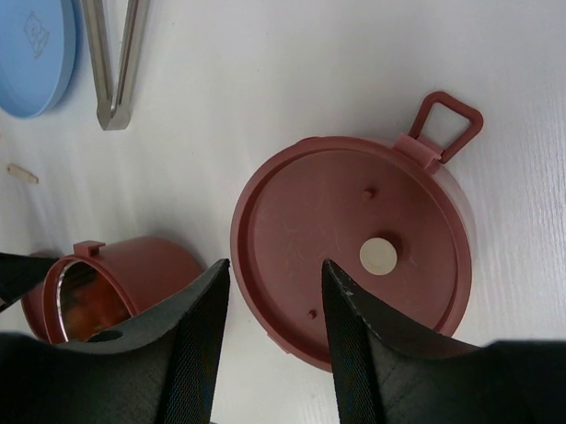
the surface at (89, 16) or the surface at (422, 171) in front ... the surface at (422, 171)
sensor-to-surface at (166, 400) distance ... 6 cm
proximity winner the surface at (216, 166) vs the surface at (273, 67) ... the surface at (273, 67)
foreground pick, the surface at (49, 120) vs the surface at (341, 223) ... the surface at (341, 223)
